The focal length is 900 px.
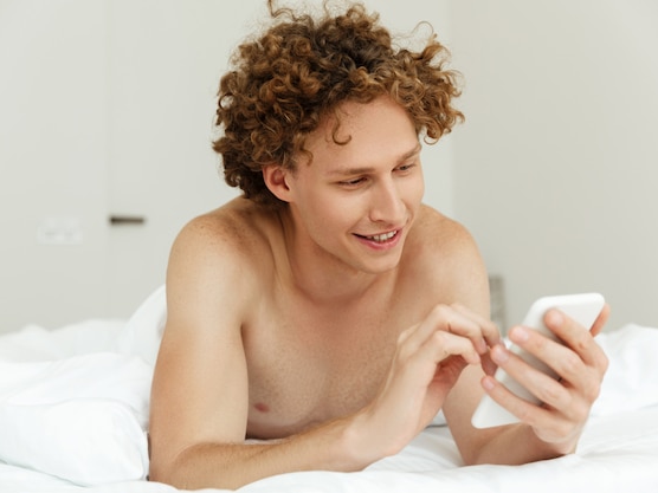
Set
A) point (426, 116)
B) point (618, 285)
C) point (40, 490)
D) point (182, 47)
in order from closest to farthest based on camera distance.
point (40, 490)
point (426, 116)
point (618, 285)
point (182, 47)

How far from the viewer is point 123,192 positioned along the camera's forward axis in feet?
13.0

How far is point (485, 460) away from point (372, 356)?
39 centimetres

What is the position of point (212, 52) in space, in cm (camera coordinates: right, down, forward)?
(-54, -89, 412)

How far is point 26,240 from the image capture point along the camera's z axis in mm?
3806

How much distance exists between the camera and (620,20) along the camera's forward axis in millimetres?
3333

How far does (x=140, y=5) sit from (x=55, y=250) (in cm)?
114

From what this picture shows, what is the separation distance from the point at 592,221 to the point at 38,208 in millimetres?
2293

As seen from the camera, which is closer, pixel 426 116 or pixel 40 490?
pixel 40 490

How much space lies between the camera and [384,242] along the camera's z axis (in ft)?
4.74

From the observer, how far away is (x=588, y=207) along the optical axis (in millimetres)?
3524

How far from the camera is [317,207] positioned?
149cm

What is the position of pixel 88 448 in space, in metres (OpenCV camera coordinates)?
(-0.34, 0.28, 1.25)

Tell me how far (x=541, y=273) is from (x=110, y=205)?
1.90 m

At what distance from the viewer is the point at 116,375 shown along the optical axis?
1540 mm

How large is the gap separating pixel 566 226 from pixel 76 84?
214cm

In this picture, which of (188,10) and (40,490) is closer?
(40,490)

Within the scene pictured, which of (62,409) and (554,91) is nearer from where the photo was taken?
(62,409)

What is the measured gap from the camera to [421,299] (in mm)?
1610

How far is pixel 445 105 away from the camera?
1.58m

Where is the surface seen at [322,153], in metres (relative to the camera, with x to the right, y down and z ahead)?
(-0.01, -0.15, 1.46)

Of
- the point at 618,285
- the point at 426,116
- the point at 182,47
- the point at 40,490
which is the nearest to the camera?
the point at 40,490

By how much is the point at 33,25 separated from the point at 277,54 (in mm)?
2656
